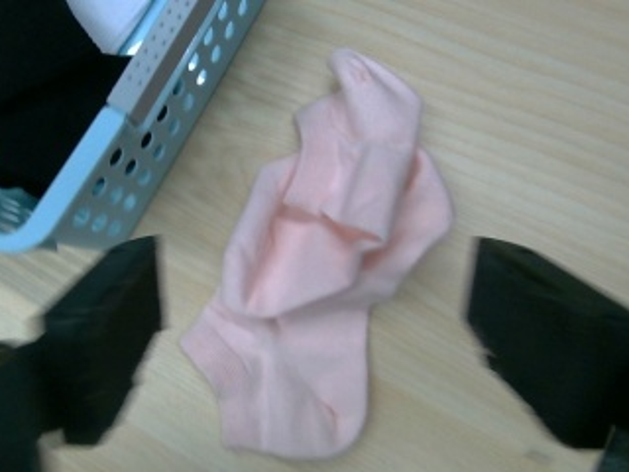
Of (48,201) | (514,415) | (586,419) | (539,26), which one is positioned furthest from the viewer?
(539,26)

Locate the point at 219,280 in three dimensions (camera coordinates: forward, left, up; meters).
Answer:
(0.222, 0.050, -0.023)

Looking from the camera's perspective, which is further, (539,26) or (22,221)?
(539,26)

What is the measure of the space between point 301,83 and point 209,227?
0.10 meters

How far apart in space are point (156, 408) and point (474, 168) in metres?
0.20

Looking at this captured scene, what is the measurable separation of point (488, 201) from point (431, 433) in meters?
0.12

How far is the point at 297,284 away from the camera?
0.22 meters

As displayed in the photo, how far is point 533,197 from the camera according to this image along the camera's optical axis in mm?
222

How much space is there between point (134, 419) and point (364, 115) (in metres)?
0.20

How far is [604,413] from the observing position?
67 mm

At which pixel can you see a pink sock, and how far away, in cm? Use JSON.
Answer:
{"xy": [325, 286], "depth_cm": 21.9}

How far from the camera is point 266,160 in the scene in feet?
0.76

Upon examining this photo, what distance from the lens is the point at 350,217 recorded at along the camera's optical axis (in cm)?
22.4

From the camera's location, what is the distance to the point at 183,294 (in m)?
0.22

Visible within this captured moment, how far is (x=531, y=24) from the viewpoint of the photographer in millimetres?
239

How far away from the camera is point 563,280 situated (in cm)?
7.7

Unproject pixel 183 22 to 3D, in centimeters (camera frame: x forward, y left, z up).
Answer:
(15.6, 4.9, 8.0)

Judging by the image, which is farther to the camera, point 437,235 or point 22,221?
point 437,235
